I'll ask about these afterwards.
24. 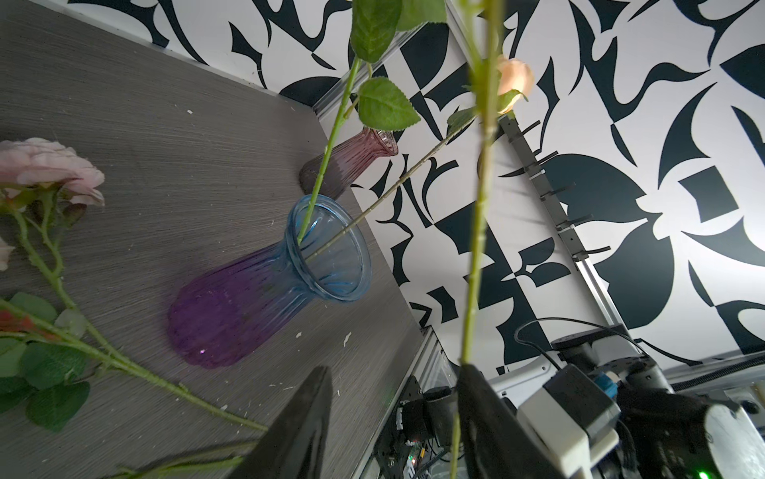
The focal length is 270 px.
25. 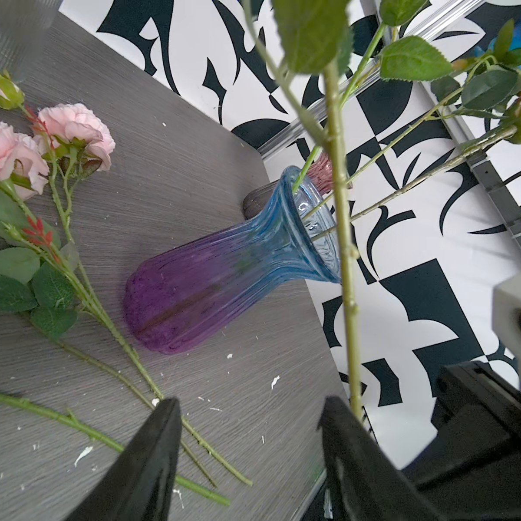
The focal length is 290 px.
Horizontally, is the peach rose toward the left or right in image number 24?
right
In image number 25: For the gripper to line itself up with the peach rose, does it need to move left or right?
left
